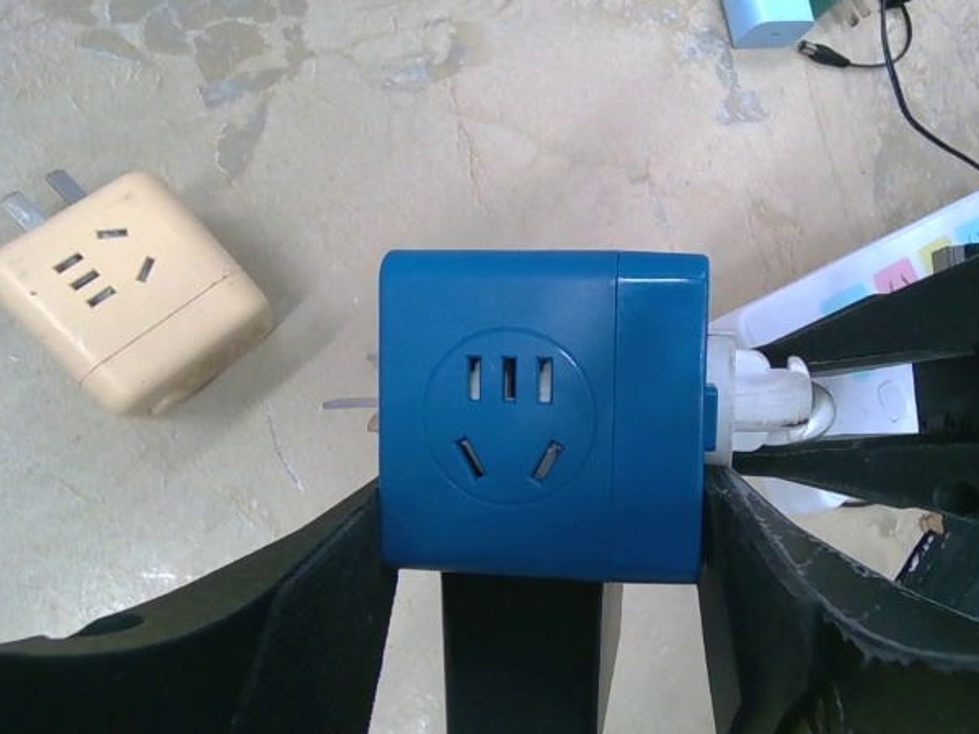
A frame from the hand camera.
the blue cube socket at x=540, y=343_width (metres):
0.057
nearest pick (the beige cube adapter at x=116, y=281, the blue cube socket at x=540, y=343):
blue cube socket
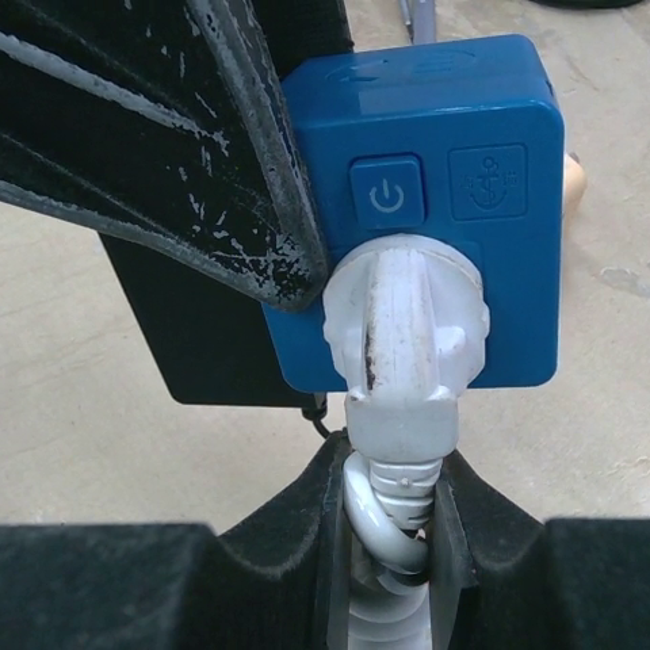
the power button at x=385, y=176_width (metres):
0.012
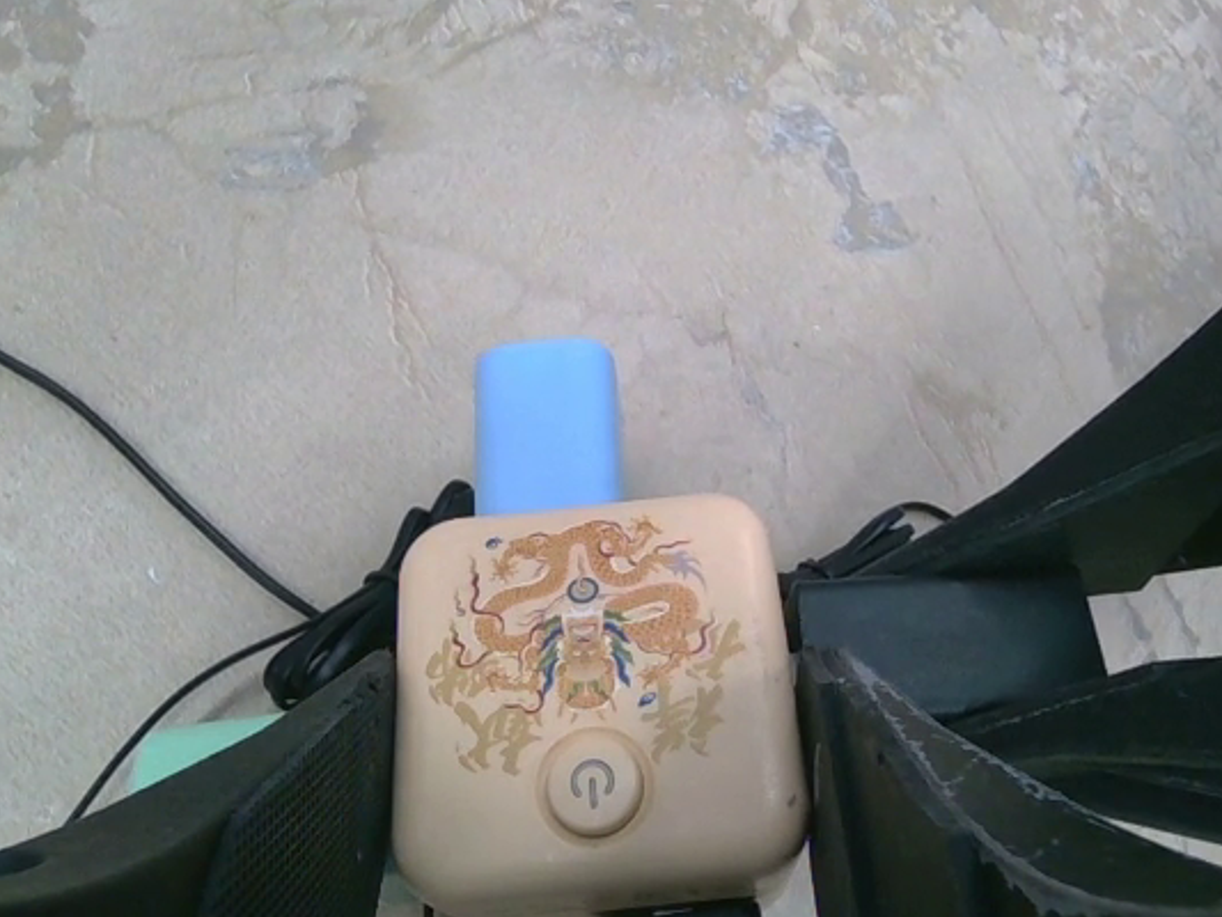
the beige socket at x=597, y=771_width (metres):
0.054
